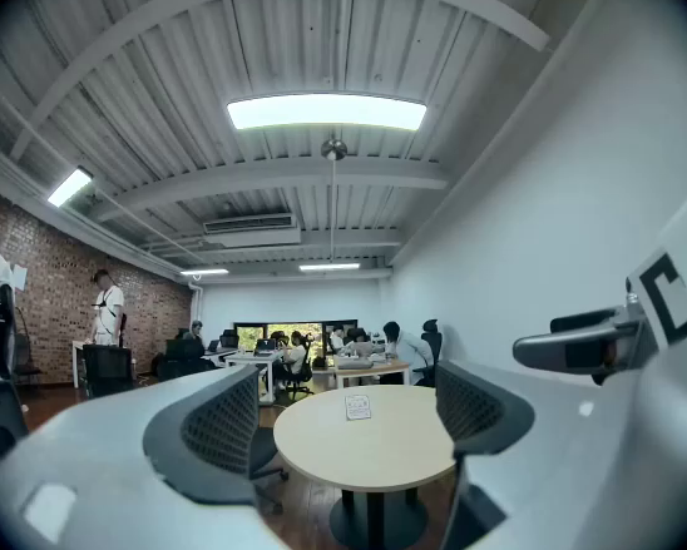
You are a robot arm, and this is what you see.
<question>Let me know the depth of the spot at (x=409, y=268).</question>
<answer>About 335.8 cm from the camera.</answer>
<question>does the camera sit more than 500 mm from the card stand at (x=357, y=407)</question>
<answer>Yes</answer>
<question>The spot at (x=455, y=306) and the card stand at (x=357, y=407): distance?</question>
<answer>About 182.4 cm, straight-line.</answer>
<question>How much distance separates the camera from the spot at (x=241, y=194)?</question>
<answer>That's 224.1 cm.</answer>
